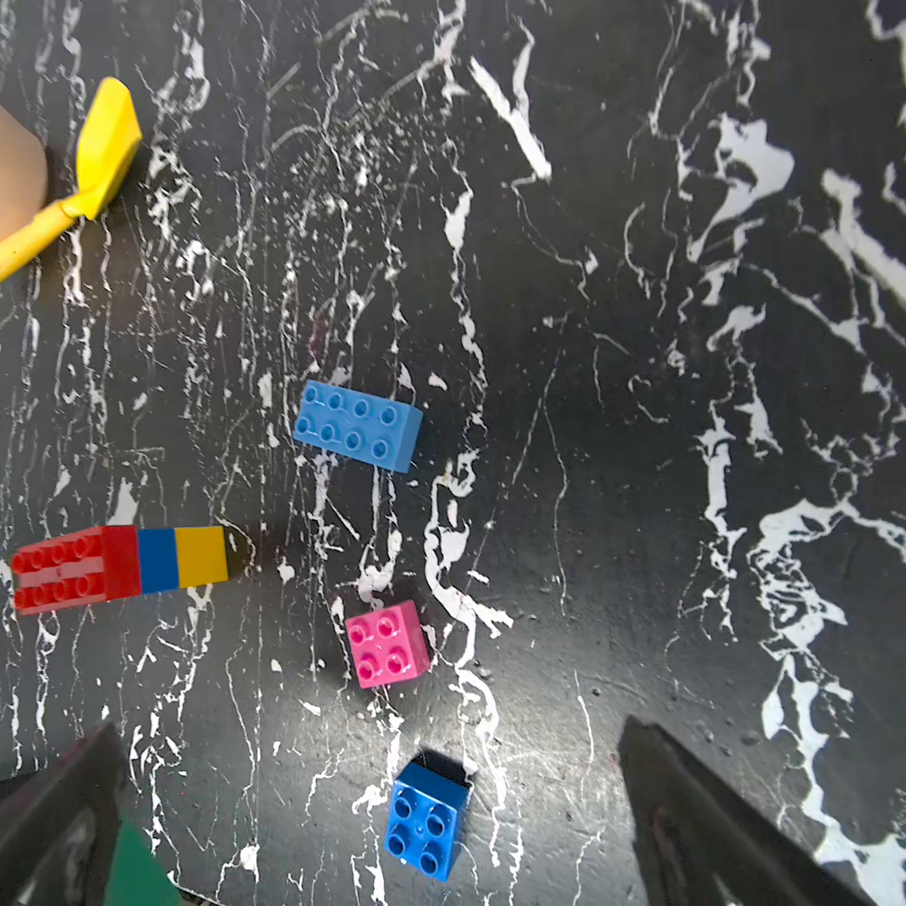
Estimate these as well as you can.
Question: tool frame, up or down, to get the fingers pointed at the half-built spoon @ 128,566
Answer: down

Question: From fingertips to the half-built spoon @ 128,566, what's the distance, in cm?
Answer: approximately 18.6 cm

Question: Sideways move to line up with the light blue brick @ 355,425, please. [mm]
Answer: 14 mm left

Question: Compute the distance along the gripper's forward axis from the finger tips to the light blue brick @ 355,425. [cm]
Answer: approximately 17.8 cm

